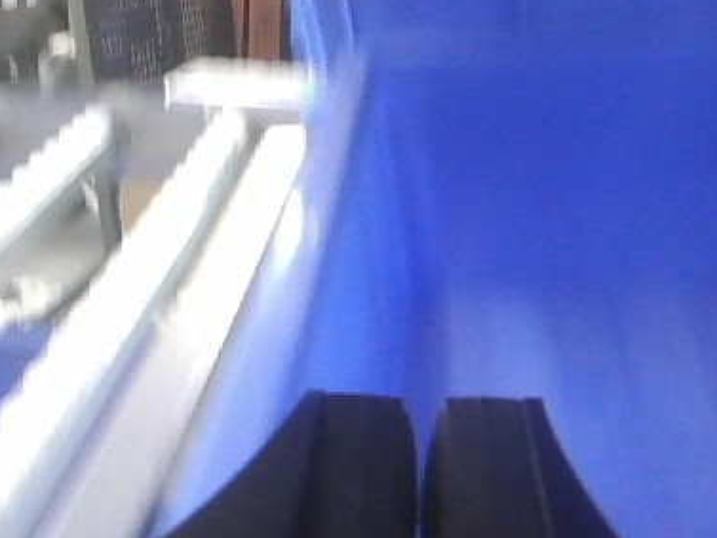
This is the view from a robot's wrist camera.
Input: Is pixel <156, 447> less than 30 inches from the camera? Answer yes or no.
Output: yes
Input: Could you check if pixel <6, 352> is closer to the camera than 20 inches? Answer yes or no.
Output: no
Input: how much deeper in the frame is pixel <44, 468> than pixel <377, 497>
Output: around 16.6 inches
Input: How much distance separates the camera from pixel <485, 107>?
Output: around 19.9 inches
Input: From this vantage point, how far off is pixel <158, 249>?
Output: around 28.6 inches
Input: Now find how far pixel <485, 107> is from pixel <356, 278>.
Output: around 6.5 inches
